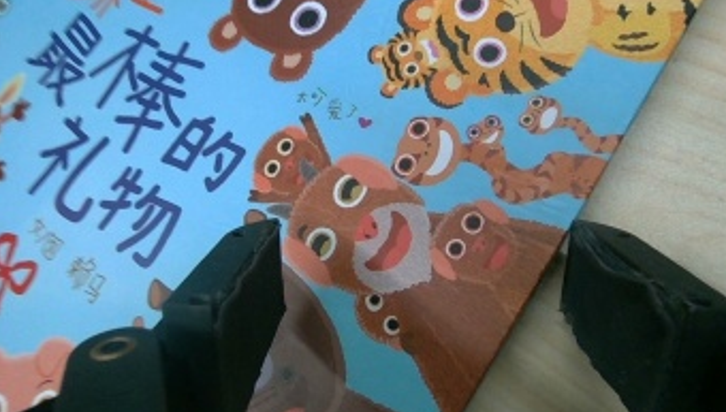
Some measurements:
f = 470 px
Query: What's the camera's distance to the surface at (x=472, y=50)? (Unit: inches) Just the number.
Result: 5.2
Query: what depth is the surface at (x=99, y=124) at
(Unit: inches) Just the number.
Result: 6.4
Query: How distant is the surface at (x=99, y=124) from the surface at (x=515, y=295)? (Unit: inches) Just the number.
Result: 5.8
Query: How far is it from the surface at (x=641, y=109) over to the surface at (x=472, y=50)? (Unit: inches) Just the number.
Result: 1.8
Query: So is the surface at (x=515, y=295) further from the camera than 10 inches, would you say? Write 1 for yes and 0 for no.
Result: 0
